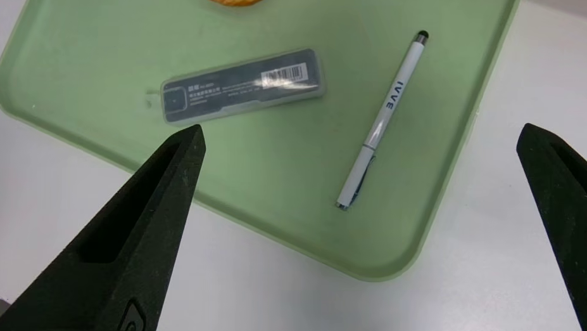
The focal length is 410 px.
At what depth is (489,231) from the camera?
26.8 cm

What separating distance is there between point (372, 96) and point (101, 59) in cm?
23.1

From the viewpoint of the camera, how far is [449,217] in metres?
0.276

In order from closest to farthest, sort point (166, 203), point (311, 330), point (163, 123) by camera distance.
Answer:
point (166, 203)
point (311, 330)
point (163, 123)

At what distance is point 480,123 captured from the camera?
27.6 cm

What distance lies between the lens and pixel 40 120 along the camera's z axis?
36.7 centimetres

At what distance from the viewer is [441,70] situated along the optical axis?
28.5 cm

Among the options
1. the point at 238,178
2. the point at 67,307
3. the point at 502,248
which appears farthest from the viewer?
the point at 238,178

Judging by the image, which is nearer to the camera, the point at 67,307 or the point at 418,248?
the point at 67,307

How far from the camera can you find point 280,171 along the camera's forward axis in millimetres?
308

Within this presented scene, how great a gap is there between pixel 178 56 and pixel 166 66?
1.3cm

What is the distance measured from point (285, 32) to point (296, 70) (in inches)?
1.62

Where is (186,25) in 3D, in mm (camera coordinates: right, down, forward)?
(-87, -115, 340)

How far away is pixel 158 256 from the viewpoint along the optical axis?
90mm

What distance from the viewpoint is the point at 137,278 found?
0.259 ft

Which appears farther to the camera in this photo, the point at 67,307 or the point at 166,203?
the point at 166,203

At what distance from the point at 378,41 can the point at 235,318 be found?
230mm

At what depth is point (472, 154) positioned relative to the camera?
0.276 m

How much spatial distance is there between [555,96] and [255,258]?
240 millimetres

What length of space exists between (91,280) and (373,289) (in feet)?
0.789

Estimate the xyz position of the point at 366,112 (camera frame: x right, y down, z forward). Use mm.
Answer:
(53, -39, 296)

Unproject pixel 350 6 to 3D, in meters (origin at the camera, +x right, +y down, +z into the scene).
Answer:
(0.044, -0.121, 0.307)
